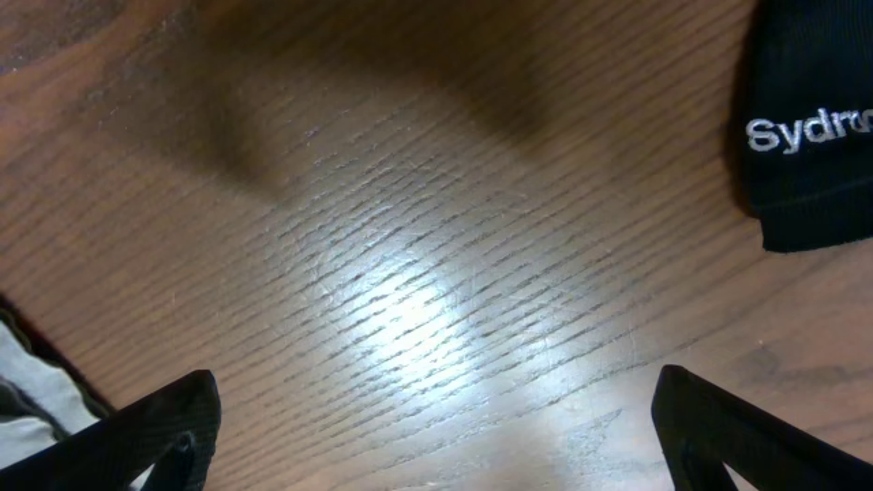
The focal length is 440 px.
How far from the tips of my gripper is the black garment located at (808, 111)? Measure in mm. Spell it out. One hundred thirty millimetres.
